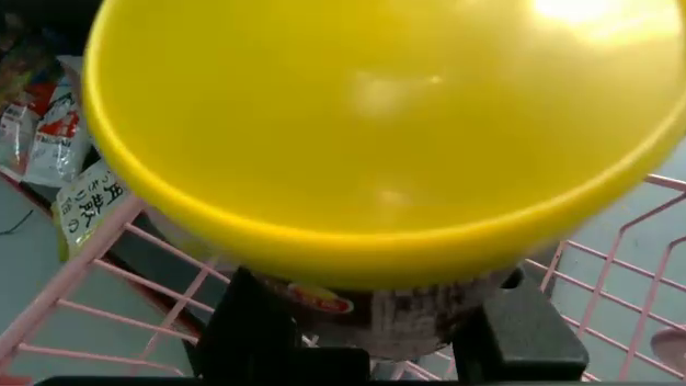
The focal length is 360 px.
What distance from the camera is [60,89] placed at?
57.4 cm

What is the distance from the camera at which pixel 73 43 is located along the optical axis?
26.73 inches

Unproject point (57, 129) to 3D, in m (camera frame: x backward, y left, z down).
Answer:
(-0.535, 0.427, -0.094)

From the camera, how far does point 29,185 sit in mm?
556

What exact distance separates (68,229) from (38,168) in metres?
0.174

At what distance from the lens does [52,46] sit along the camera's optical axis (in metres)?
0.691

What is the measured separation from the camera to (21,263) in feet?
3.144

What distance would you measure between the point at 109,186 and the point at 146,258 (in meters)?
0.114

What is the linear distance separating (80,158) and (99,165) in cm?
6.1

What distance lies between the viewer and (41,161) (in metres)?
0.537

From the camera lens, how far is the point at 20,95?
0.615 m

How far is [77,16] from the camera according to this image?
2.102 feet

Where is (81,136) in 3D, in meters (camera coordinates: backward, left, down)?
(-0.519, 0.379, -0.082)

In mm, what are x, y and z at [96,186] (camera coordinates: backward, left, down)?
(-461, 317, -8)

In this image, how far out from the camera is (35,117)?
0.580 m
